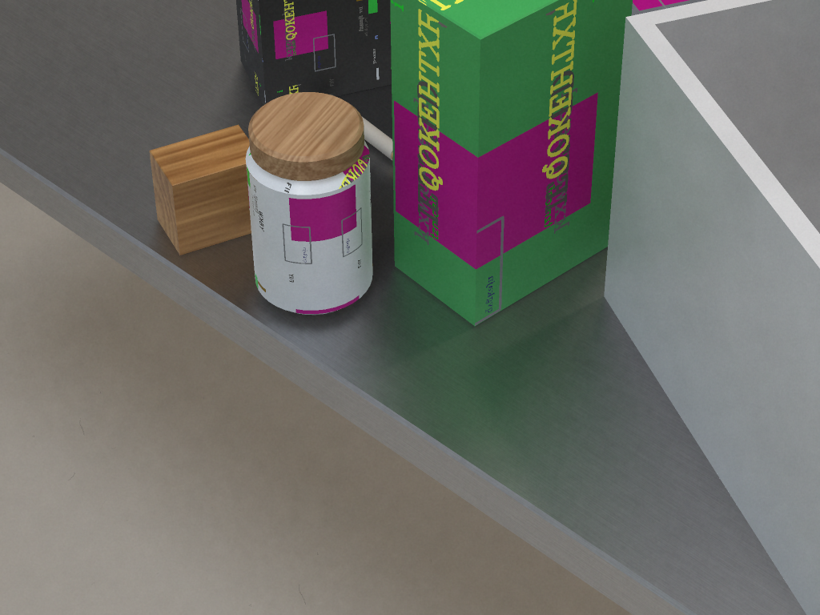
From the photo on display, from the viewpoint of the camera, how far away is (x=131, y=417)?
1.834 metres

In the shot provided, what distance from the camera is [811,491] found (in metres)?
0.822

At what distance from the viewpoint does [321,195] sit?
94.5 cm

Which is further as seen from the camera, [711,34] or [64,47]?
[64,47]

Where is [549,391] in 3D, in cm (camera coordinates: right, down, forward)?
(6.8, 4.1, 96.1)

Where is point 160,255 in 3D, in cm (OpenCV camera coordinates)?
(-13.1, -2.7, 103.9)

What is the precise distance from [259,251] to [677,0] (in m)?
0.313

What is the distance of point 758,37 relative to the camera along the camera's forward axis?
3.020 ft

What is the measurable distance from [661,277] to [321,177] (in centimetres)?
16.8

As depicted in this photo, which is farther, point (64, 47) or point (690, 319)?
point (64, 47)

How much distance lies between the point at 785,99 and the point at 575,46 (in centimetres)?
10.8

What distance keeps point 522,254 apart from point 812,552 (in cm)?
23.2

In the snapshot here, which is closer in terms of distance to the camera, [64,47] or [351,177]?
[351,177]

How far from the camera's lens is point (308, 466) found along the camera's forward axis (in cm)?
178.6

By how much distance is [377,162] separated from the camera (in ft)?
3.599

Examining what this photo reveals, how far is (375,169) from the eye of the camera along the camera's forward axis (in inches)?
43.02

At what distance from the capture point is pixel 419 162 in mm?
966

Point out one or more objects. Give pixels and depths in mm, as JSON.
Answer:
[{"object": "jar", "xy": [310, 202], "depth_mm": 947}]
